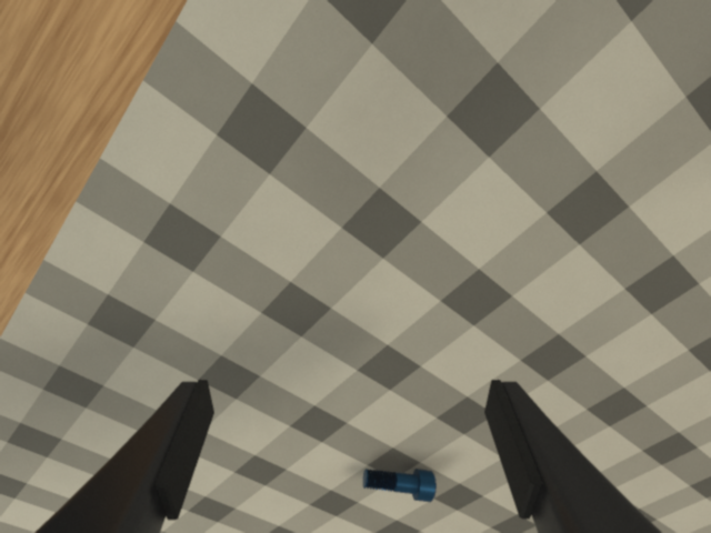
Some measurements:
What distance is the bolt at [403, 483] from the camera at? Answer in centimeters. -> ~18.5cm.
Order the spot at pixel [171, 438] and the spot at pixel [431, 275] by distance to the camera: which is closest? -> The spot at pixel [171, 438].
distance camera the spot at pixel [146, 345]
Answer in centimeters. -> ~15.2cm.
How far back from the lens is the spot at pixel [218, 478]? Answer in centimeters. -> ~19.6cm.
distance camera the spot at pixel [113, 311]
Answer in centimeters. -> ~14.4cm.
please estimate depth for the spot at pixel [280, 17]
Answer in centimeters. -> ~9.8cm.
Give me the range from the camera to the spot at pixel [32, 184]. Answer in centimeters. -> ~12.1cm.
